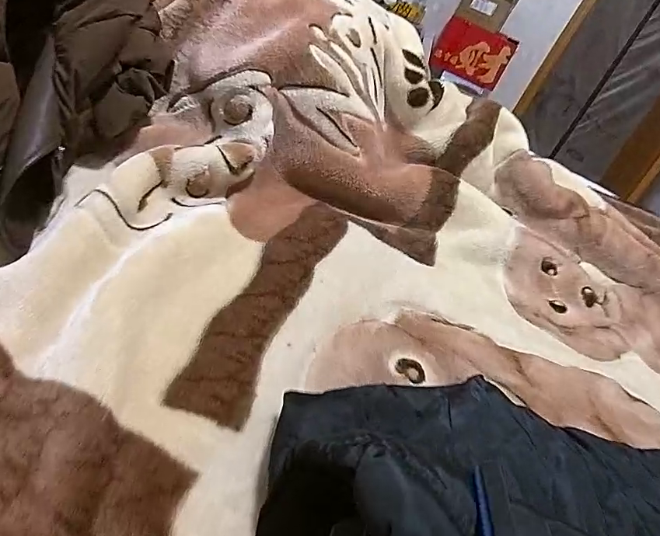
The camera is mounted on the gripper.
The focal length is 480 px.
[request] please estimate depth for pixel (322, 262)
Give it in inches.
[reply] Close to 20.6 inches.
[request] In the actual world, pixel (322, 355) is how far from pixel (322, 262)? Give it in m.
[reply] 0.127 metres or so.
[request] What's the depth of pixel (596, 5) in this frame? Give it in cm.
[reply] Maybe 224.8 centimetres.
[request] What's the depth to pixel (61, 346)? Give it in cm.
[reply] It's roughly 34.4 centimetres from the lens.
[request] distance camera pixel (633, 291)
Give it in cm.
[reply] About 74.0 centimetres.
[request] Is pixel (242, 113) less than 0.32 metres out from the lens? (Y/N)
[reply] N.
